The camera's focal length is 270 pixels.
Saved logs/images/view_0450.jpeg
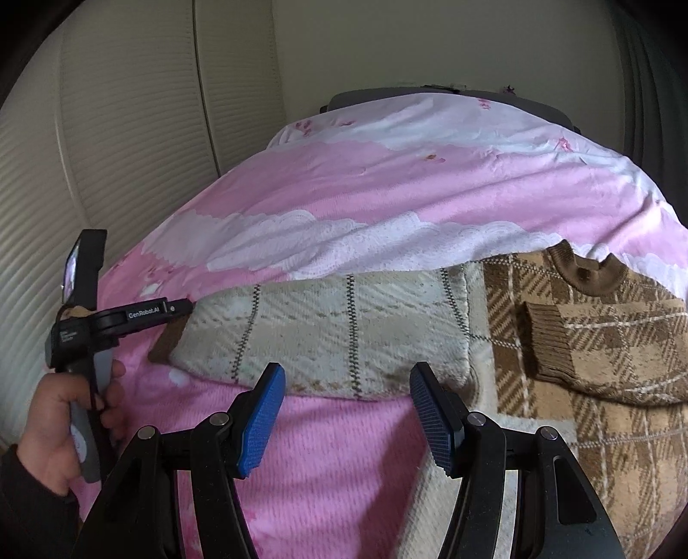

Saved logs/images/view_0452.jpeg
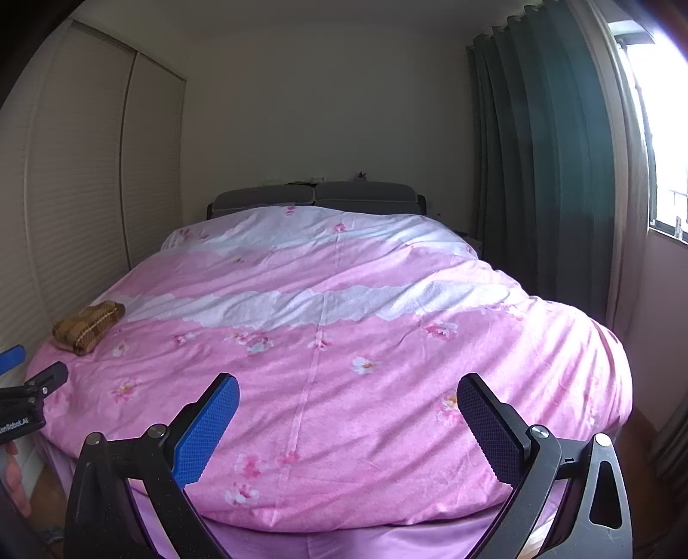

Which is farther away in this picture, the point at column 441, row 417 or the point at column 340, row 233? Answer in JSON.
{"result": "point at column 340, row 233"}
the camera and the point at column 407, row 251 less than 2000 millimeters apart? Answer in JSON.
{"result": true}
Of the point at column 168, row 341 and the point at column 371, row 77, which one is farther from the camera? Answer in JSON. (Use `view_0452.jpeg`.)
{"result": "point at column 371, row 77"}
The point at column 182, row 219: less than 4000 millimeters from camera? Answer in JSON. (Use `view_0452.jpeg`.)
{"result": true}
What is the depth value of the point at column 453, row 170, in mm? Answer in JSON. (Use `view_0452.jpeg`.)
{"result_mm": 2344}
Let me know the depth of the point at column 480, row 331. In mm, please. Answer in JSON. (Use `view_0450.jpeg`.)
{"result_mm": 213}
